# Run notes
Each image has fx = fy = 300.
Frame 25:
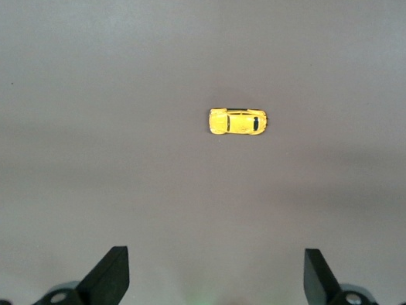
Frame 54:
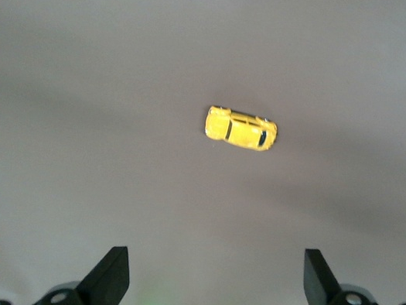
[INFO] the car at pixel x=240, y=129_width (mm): 49
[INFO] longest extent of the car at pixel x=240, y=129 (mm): 105
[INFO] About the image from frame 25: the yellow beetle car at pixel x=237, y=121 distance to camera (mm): 536
